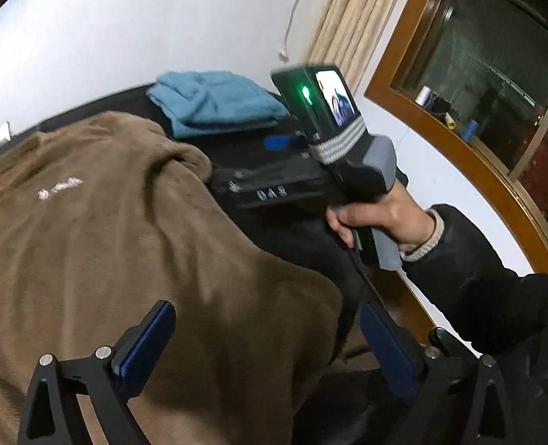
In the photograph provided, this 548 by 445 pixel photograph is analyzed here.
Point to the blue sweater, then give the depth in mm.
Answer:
[214, 101], 353 mm

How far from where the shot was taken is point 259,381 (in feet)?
0.464

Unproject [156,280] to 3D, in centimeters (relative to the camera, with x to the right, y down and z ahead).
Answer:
(-9.7, 4.7, 17.2)

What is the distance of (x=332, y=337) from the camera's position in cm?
18.0

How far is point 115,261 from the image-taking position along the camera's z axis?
0.556 feet

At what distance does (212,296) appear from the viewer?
17.9 cm

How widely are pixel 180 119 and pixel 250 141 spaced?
12.4 centimetres

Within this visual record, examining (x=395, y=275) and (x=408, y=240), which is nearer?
(x=408, y=240)

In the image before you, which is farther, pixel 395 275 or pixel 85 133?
pixel 395 275

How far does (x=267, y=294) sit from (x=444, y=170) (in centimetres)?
108.9

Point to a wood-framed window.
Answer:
[482, 101]

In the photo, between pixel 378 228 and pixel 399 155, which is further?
pixel 399 155

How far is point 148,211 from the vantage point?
21.6 centimetres

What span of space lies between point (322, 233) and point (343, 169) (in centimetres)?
13.6

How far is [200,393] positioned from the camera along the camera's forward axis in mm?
121

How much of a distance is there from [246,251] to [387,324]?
0.155m

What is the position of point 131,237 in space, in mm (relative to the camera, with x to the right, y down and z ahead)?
(-133, 12, 191)

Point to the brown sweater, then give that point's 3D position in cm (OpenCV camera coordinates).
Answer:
(119, 243), at (-14.2, 1.8, 18.2)

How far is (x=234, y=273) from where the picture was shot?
0.656 feet

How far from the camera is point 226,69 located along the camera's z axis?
971 mm
